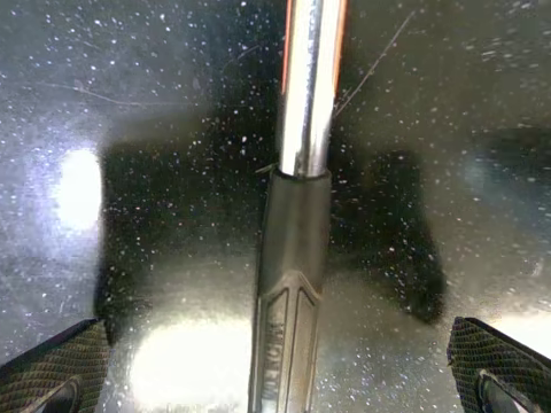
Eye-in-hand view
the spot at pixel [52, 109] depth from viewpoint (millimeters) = 90
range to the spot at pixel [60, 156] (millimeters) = 93
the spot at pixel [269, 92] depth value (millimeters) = 89
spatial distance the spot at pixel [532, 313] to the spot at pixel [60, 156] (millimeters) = 137
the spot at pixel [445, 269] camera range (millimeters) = 102
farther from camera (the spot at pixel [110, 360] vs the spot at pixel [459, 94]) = spot at pixel [110, 360]
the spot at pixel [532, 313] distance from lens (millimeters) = 107
